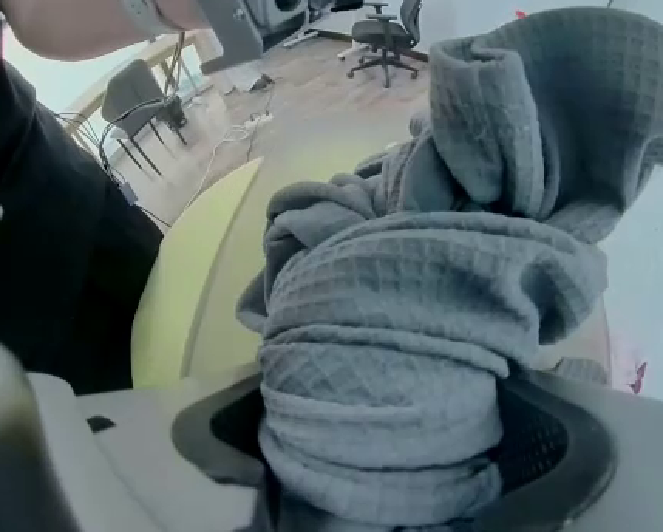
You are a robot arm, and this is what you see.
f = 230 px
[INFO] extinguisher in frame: Nope.
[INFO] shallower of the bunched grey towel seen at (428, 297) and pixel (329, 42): The bunched grey towel seen at (428, 297).
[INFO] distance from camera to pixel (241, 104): 196cm.
